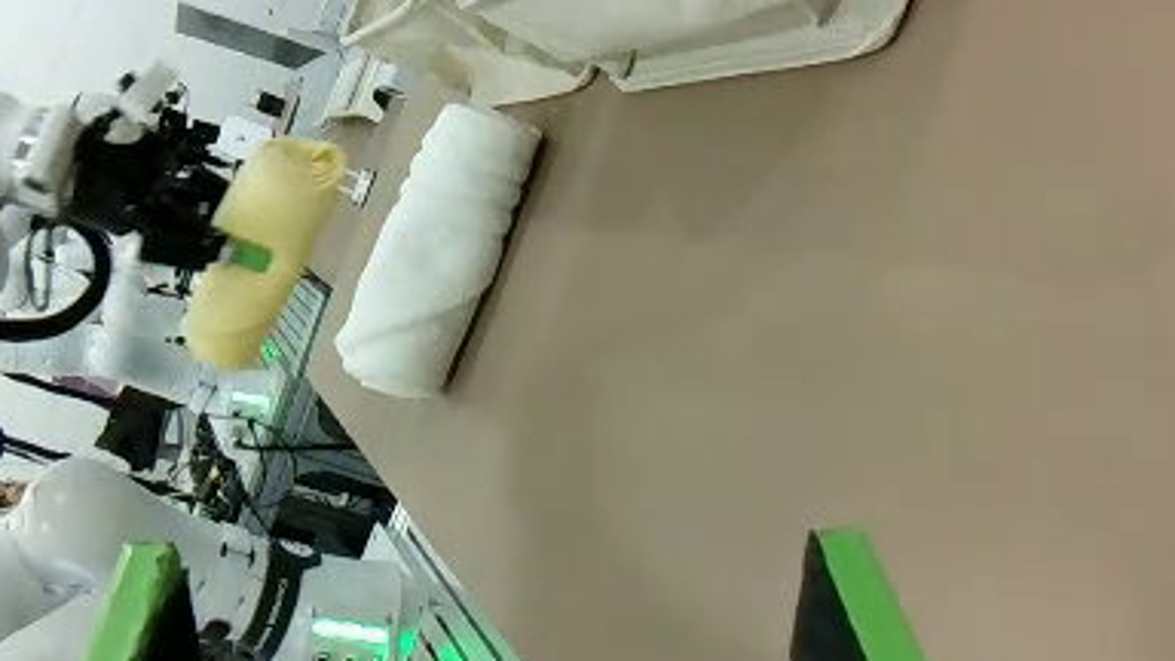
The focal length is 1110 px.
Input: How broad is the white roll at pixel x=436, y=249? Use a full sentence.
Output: The breadth of the white roll at pixel x=436, y=249 is about 8.2 cm.
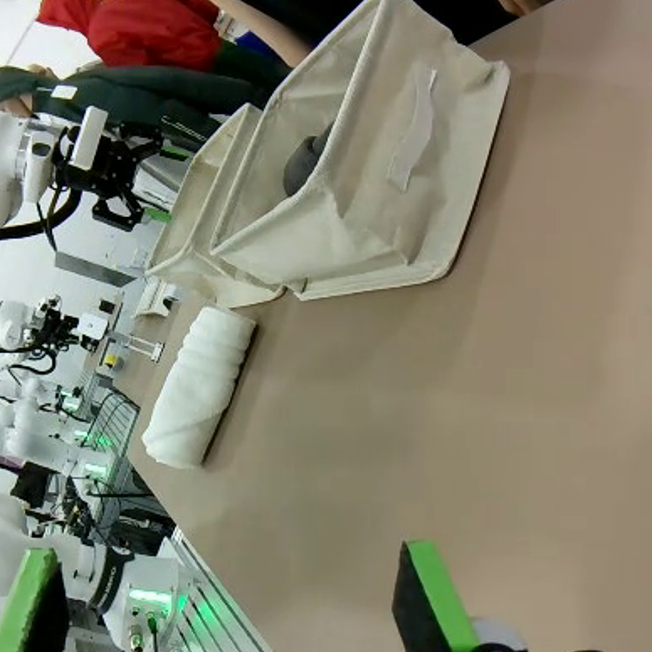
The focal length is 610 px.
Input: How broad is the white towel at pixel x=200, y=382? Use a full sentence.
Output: The breadth of the white towel at pixel x=200, y=382 is about 8.2 cm.
